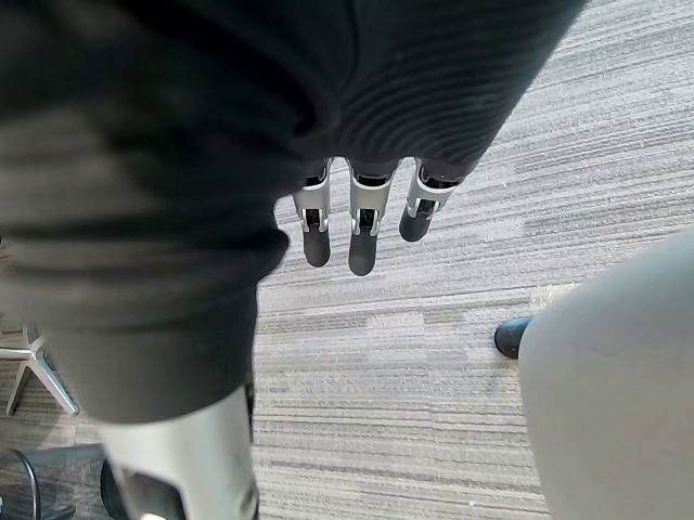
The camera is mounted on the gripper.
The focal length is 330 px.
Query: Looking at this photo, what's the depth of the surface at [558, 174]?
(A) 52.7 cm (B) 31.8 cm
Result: (A)
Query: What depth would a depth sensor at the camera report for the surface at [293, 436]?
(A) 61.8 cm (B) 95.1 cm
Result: (A)
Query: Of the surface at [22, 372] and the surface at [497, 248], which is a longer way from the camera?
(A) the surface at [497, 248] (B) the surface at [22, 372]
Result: (B)
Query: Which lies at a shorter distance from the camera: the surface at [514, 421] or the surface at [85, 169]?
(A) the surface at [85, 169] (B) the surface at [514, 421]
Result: (A)
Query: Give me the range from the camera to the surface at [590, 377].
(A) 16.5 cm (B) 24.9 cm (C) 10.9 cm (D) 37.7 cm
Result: (A)
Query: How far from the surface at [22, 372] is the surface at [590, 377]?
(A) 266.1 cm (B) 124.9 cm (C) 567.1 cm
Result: (B)
